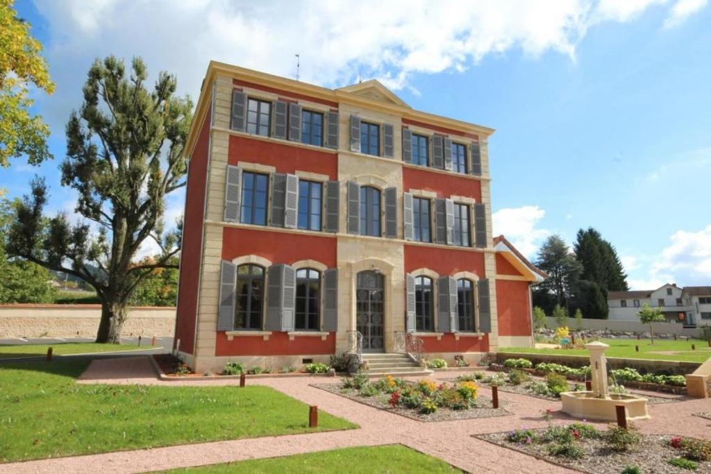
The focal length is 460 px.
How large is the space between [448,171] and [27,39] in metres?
15.1

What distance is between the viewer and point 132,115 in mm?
25141

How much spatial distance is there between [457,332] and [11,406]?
1453 centimetres

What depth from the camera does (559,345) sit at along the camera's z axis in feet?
93.3

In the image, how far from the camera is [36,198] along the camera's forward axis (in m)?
24.4

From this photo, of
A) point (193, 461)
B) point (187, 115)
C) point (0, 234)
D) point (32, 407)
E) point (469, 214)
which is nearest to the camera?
point (193, 461)

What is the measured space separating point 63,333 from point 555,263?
186ft

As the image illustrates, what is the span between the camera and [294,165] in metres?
16.8

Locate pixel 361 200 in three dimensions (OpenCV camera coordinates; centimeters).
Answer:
(23, -143, 1794)

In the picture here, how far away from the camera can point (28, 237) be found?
2375cm

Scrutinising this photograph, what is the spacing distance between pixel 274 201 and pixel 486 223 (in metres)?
9.54

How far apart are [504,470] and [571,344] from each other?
1001 inches

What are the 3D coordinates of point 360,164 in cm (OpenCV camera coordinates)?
(18, -284, 1800)

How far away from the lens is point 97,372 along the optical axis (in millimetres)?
13641

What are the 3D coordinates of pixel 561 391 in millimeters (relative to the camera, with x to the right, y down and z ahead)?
(5113, 3828, 11492)

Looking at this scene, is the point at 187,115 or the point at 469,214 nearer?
the point at 469,214

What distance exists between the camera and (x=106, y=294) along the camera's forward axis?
83.7 ft

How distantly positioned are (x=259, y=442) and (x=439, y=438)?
8.98 feet

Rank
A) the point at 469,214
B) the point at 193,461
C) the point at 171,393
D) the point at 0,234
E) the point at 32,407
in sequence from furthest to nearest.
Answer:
the point at 0,234
the point at 469,214
the point at 171,393
the point at 32,407
the point at 193,461

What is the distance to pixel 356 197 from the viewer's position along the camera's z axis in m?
17.5

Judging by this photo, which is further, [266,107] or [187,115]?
[187,115]

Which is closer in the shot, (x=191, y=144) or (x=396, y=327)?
(x=396, y=327)

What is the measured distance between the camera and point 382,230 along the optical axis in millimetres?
17938
